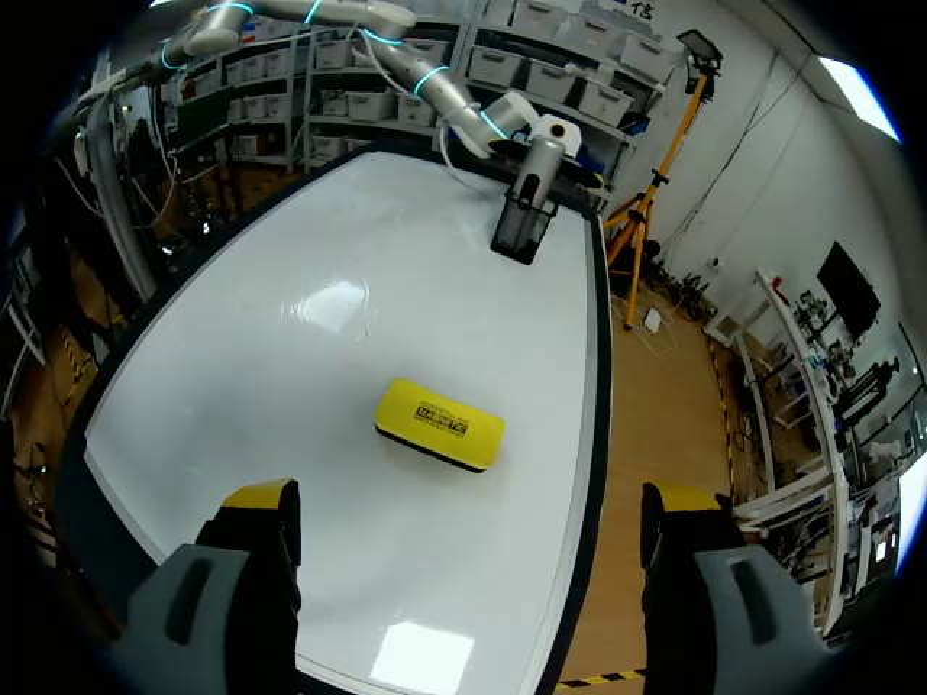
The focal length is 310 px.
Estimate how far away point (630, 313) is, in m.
1.653
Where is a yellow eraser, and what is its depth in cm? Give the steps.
Pixel: (461, 435)
Opposite edges: (381, 402), (498, 450)
Span in the image = √((498 - 381)² + (450 - 402)²) = 126 px
True span ≈ 10.9 cm
Depth = focal length · true span / span in the image = 310 · 10.9 / 126 = 26.8 cm
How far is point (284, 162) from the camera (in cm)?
197.3
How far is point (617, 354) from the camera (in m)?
1.550
